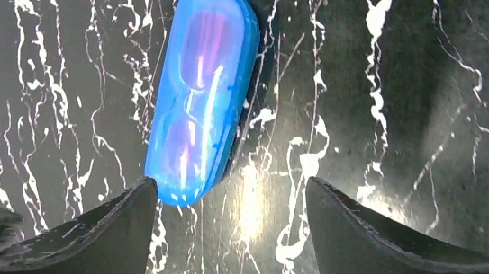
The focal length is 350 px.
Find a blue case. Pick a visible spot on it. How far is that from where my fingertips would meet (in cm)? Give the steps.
Where the fingertips would meet: pixel (229, 188), depth ≈ 14.9 cm
Blue case: pixel (213, 39), depth ≈ 22.8 cm
Forward = object depth − fingertip depth = 22.8 − 14.9 = 7.9 cm
Right of the fingertips ≈ -1.1 cm
Down from the fingertips ≈ -8.6 cm
Total distance = √(forward² + right² + down²) = √(7.9² + (-1.1)² + (-8.6)²) = 11.7 cm
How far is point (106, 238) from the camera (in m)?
0.091
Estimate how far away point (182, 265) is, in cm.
32.4
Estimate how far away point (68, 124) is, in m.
0.344
